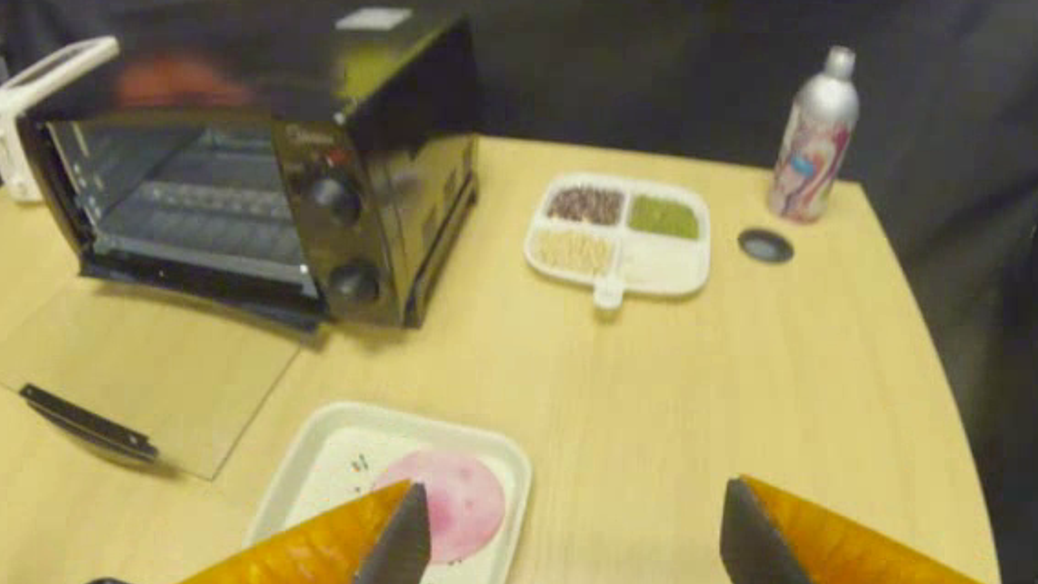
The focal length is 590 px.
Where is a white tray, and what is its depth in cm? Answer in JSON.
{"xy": [658, 264], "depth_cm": 48.3}
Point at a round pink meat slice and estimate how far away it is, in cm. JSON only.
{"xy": [462, 484], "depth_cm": 31.6}
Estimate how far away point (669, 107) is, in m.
0.681
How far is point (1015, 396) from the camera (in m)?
0.679
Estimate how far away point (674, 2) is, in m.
0.593
